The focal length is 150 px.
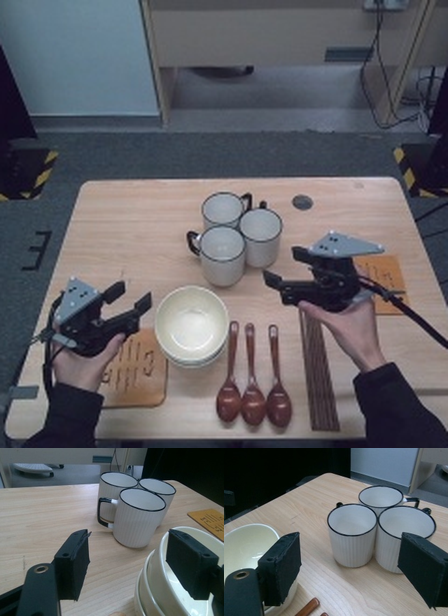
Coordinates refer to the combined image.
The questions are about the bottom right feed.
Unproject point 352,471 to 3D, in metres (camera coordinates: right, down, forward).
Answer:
(0.204, -0.752, 1.882)

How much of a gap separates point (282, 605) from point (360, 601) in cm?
12.3

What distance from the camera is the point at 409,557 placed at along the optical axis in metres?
0.088

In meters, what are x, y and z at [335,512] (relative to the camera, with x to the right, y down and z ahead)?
(-0.001, -0.037, 0.290)

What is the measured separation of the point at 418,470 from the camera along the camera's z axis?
139.0cm

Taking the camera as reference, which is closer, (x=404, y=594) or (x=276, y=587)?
(x=276, y=587)

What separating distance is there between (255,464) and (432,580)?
4.777ft

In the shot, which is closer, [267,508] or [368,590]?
[368,590]

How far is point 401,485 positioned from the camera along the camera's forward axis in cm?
153.7

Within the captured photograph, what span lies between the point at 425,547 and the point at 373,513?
19.9 cm

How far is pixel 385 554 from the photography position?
10.27 inches

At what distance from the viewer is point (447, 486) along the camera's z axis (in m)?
1.534

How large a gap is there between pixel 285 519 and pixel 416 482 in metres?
1.485

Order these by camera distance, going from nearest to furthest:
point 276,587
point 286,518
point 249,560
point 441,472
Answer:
point 276,587, point 249,560, point 286,518, point 441,472

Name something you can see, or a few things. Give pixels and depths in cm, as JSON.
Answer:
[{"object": "mugs", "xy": [377, 524], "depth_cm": 24.8}]

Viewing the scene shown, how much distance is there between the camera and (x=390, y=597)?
253 millimetres

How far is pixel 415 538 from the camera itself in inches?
3.40

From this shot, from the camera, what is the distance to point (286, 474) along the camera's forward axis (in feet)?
4.773
